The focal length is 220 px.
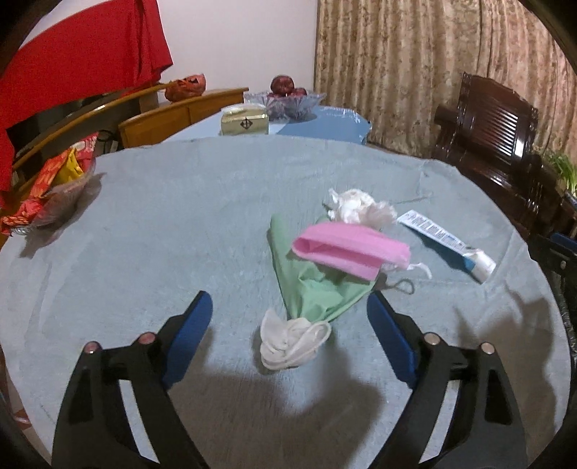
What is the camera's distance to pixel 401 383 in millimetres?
118

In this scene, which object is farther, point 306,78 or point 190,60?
point 306,78

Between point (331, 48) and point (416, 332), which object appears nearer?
point (416, 332)

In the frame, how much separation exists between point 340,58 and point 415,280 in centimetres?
244.4

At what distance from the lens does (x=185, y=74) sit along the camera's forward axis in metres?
1.134

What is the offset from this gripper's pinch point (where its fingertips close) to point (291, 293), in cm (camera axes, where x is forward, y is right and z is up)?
(3.4, 0.1, -0.8)

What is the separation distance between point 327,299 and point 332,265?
2.9 centimetres

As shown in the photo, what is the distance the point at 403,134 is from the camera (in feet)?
5.796

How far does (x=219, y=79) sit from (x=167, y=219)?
1685mm

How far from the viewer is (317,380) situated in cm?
12.7

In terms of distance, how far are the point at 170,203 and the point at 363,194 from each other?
0.852 feet

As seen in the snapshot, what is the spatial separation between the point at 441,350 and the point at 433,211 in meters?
0.263

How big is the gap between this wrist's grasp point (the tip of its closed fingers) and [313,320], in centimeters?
2.6

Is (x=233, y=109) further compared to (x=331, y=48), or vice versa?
(x=331, y=48)

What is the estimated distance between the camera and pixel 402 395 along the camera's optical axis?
11.0cm

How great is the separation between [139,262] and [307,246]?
0.184m

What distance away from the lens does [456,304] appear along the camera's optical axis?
160 mm

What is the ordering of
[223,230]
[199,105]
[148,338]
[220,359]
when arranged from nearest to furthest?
[148,338] < [220,359] < [223,230] < [199,105]

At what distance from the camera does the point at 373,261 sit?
15.8 centimetres

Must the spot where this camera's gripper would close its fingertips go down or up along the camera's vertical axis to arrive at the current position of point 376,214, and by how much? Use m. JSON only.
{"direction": "up", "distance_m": 0.057}

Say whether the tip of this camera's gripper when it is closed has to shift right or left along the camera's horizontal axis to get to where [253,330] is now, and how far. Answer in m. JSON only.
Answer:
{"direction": "left", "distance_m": 0.028}

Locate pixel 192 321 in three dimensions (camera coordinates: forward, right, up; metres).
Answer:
(0.087, -0.044, -0.038)

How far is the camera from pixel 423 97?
4.690 ft

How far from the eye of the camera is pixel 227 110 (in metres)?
0.470

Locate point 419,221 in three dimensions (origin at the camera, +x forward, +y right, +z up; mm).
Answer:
(244, 161, 19)

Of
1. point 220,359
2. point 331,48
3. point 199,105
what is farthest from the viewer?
point 331,48

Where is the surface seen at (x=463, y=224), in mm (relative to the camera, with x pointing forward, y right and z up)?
(246, 245, 18)
